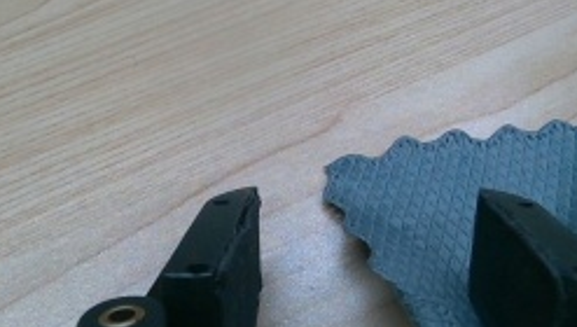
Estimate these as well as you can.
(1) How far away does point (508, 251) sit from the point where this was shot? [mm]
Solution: ~78 mm.
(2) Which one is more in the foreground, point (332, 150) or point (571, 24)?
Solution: Point (332, 150).
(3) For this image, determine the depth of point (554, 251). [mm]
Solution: ~70 mm.
